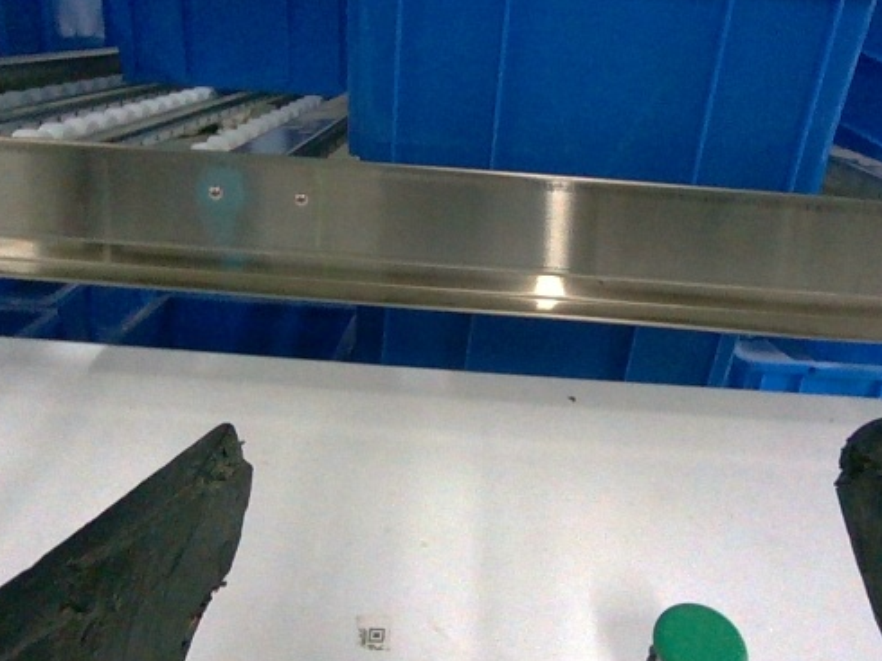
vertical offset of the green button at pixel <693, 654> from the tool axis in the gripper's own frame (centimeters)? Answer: You'd move 19.4 cm down.
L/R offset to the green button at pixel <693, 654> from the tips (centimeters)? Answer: Probably 7.3 cm to the right.
